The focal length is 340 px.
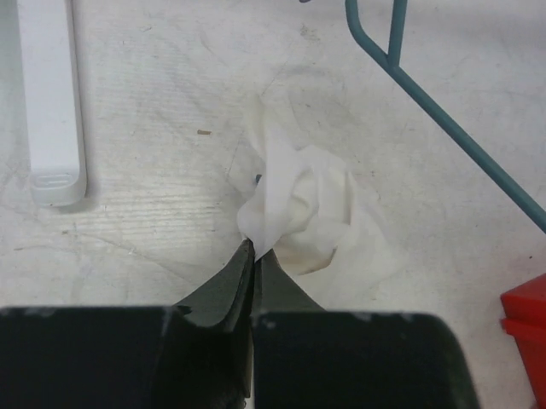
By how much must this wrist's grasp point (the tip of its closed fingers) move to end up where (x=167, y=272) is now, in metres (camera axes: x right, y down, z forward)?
(-0.071, 0.030, 0.097)

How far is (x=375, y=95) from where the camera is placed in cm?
30.1

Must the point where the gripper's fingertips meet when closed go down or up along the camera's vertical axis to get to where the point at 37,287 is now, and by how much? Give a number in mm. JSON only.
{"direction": "down", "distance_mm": 37}

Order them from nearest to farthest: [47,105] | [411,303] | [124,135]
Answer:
1. [47,105]
2. [124,135]
3. [411,303]

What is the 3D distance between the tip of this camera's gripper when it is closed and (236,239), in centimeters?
11.3

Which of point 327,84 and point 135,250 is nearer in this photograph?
point 135,250

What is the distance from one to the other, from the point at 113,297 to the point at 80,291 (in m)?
0.02

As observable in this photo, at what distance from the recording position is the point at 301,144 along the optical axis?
0.919 feet

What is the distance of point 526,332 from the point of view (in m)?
0.28

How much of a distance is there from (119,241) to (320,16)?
25.4cm

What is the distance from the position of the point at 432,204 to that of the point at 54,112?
309 mm

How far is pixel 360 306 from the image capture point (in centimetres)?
27.7

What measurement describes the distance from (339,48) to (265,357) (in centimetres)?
31.6

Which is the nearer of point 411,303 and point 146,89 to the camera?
point 146,89

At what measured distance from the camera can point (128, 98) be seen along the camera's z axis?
0.25 meters

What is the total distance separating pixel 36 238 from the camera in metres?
0.23

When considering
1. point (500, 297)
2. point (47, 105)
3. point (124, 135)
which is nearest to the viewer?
point (47, 105)

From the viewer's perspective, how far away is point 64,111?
223 millimetres

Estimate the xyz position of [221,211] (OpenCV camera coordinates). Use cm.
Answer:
(-3.8, 0.3, 26.0)

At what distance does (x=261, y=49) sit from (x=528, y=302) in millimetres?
311

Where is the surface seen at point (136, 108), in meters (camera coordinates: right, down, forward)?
(-0.102, -0.076, 0.253)

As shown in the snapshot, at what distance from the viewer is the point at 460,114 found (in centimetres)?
32.0

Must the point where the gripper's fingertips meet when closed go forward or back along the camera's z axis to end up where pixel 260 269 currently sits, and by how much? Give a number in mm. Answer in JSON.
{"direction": "back", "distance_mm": 44}

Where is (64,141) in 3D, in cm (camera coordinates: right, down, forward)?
(-13.8, -4.5, 22.1)

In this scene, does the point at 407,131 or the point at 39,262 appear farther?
the point at 407,131

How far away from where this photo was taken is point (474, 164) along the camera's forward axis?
318mm

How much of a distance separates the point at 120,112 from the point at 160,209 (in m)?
0.08
